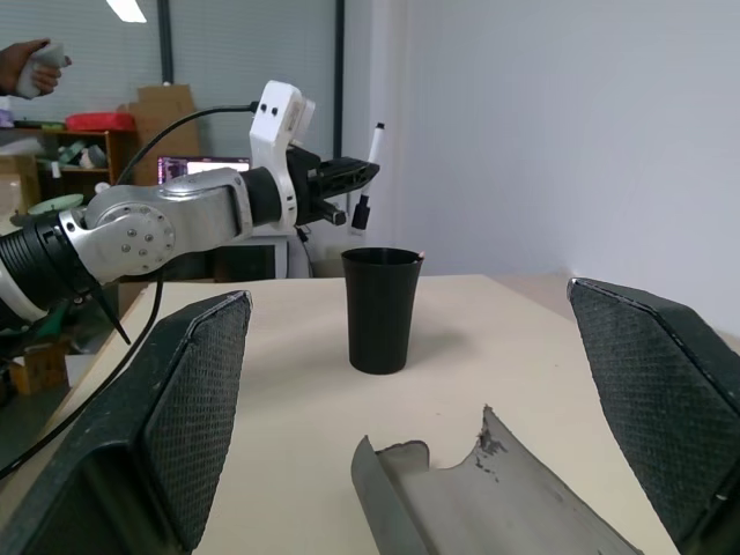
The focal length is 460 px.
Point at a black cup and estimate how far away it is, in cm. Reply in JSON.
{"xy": [378, 349], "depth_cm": 44.3}
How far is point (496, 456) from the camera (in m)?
0.298
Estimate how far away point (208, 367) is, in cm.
7.5
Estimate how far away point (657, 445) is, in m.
0.072
